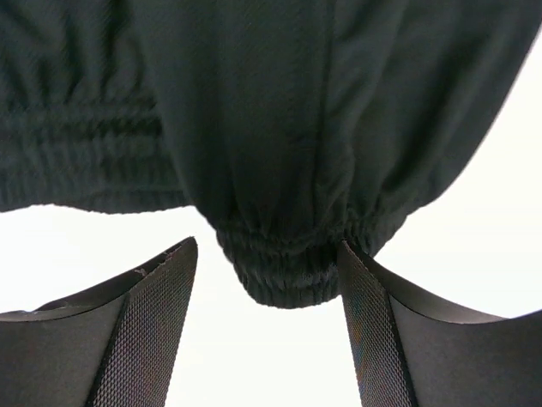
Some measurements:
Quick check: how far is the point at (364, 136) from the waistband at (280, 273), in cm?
The distance is about 7.0 cm.
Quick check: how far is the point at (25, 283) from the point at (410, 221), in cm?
The distance is about 27.2 cm.
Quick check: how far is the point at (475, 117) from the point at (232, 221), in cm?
The distance is about 12.4 cm.
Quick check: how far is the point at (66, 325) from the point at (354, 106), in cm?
The distance is about 11.8 cm.
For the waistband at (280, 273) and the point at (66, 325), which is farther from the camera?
The waistband at (280, 273) is more distant.
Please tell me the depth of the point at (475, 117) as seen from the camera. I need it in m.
Depth: 0.155 m.
